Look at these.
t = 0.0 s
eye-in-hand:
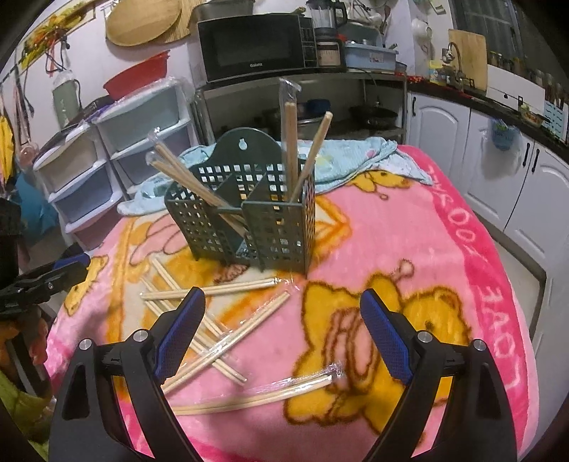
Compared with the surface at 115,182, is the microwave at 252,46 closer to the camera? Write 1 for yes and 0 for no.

1

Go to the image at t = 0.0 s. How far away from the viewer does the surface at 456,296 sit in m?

0.199 m.

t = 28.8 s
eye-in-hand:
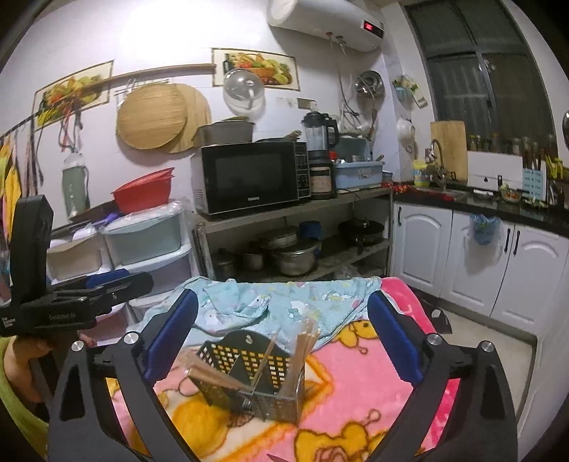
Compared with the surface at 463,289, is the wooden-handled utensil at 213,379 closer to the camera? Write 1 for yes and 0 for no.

1

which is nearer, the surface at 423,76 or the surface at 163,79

The surface at 163,79.

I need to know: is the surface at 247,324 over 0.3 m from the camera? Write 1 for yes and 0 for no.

1

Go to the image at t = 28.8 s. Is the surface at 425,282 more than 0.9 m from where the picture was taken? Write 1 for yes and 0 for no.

1

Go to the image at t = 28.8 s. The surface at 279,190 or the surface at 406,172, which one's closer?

The surface at 279,190.

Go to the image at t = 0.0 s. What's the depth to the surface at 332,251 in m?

0.289 m.

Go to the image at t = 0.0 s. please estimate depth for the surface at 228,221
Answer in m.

0.249 m.

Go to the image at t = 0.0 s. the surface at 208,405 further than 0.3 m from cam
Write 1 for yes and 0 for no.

0

